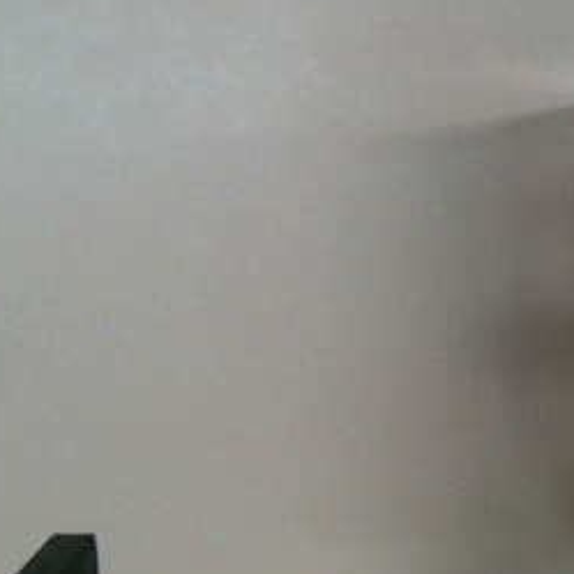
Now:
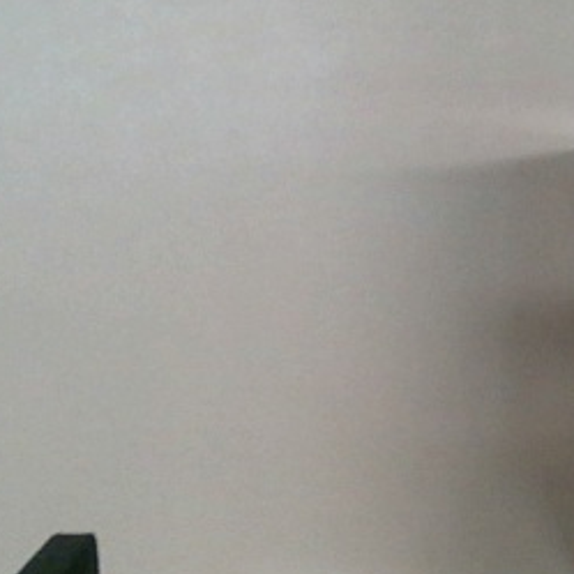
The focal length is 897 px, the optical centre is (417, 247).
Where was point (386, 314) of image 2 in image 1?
[378, 287]
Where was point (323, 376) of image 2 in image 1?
[316, 356]
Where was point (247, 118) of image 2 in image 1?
[224, 88]
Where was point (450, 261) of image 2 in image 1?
[443, 228]
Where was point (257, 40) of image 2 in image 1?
[230, 5]
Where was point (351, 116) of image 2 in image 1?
[332, 81]
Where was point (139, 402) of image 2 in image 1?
[124, 391]
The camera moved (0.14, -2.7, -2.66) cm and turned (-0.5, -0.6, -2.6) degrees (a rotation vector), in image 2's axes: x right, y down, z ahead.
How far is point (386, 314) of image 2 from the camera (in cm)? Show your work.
Same point in image 1: (378, 287)
Lens distortion: small
With the camera's turn undone = (378, 287) rotated by (0.5, 0.6, 2.6) degrees = (386, 278)
Disparity in y = 278 - 314 = -36 px
Pixels from centre = 278 - 247 = 31 px
Depth = (focal length * move down - pixels from centre * move ahead) / disparity = (897 * (-2.7) - 31 * (-2.66)) / (-36) = (-2421.9 - (-82.46)) / (-36) = -2339.44 / (-36) = 65.0 cm
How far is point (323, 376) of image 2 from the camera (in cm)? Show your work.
Same point in image 1: (316, 356)
Lens distortion: small
With the camera's turn undone = (316, 356) rotated by (0.5, 0.6, 2.6) degrees = (321, 343)
Disparity in y = 343 - 376 = -33 px
Pixels from centre = 343 - 247 = 96 px
Depth = (focal length * move down - pixels from centre * move ahead) / disparity = (897 * (-2.7) - 96 * (-2.66)) / (-33) = (-2421.9 - (-255.36)) / (-33) = -2166.54 / (-33) = 65.7 cm
